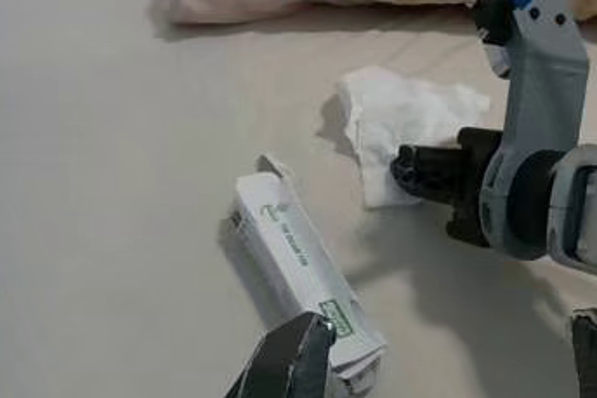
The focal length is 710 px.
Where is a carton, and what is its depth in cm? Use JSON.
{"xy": [302, 277], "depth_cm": 37.0}
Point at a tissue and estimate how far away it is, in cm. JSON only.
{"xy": [401, 124], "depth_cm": 48.9}
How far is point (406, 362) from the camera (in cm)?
36.9
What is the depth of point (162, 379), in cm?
35.9
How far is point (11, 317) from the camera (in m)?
0.382
